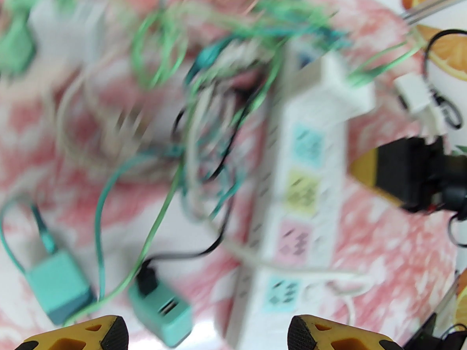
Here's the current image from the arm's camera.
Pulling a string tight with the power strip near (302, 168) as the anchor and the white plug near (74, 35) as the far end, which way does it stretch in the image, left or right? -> left
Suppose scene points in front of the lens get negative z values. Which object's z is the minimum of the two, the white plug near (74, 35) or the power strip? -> the power strip
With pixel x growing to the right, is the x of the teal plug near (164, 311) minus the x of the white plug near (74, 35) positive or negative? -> positive
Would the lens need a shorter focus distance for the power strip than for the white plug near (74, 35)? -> no
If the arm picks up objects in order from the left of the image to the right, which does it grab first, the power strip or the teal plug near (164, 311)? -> the teal plug
